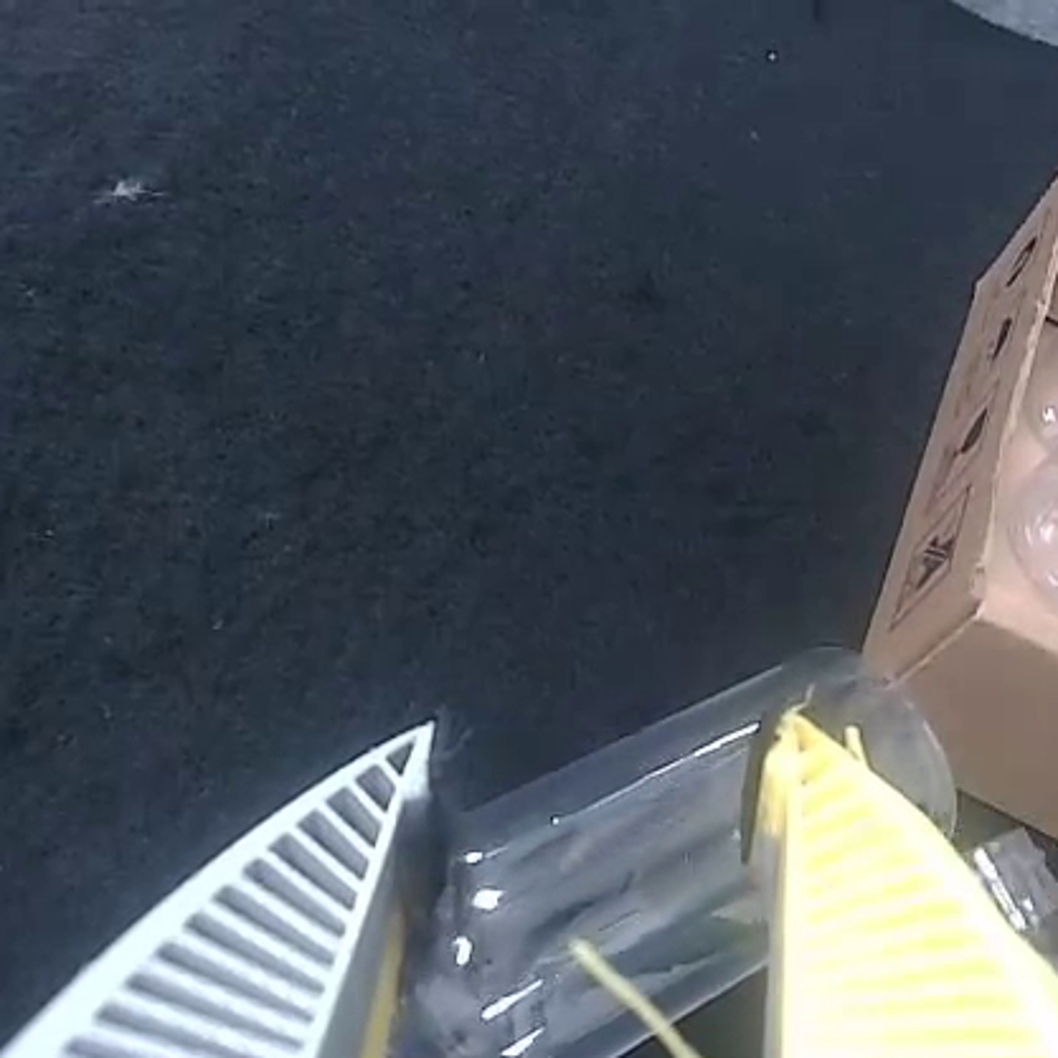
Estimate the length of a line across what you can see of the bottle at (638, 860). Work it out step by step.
Actual span ≈ 4.0 cm
Edges: (578, 761), (720, 993)
Span in pixels = sqrt((720 - 578)^2 + (993 - 761)^2) = 272 px
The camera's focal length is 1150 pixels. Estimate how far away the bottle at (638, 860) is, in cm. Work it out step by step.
Depth = focal length * actual span / span in pixels = 1150 * 4.0 / 272 = 16.9 cm
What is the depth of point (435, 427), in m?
0.240
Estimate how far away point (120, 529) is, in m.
0.211
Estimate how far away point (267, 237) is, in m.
0.255
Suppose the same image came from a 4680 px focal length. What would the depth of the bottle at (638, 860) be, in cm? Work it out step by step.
Depth = focal length * actual span / span in pixels = 4680 * 4.0 / 272 = 68.8 cm
